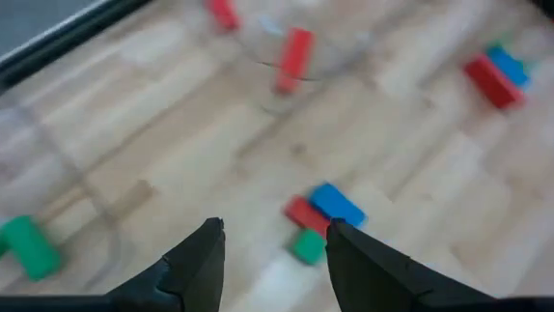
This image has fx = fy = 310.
1. Euclidean distance, fingertips → the green block located at column 308, row 247?
0.24 m
2. Euclidean distance, fingertips → the blue block located at column 327, row 199?
0.25 m
3. Euclidean distance, fingertips → the green cylinder located at column 36, row 252?
0.29 m
